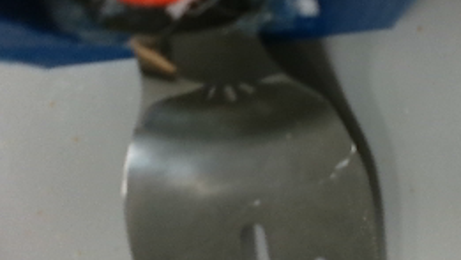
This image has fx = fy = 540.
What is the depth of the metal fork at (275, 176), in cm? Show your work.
Real size ~ 3.9 cm
Edge pixels: (125, 186), (363, 171)
Size in the image = sqrt((363 - 125)**2 + (186 - 171)**2) = 238 px
Depth = focal length * real size / size in the image = 540 * 3.9 / 238 = 8.8 cm
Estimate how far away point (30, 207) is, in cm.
9.5
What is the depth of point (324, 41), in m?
0.09
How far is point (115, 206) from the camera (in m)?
0.10
